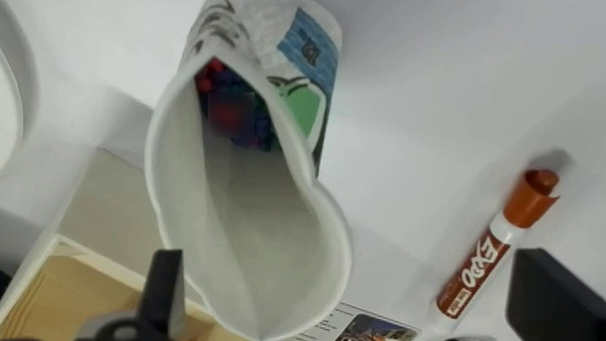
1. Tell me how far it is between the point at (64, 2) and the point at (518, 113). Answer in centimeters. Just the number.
20.6
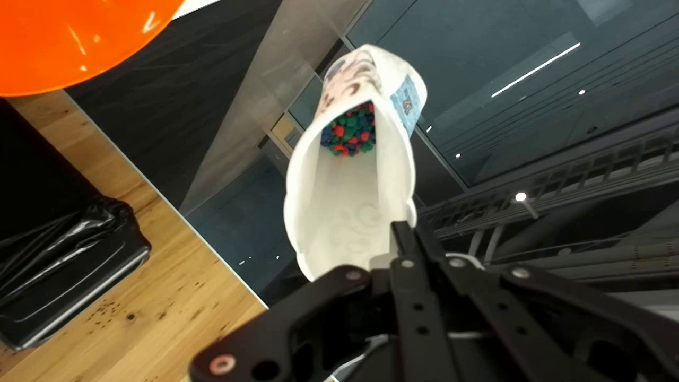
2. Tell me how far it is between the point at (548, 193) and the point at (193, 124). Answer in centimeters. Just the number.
279.4
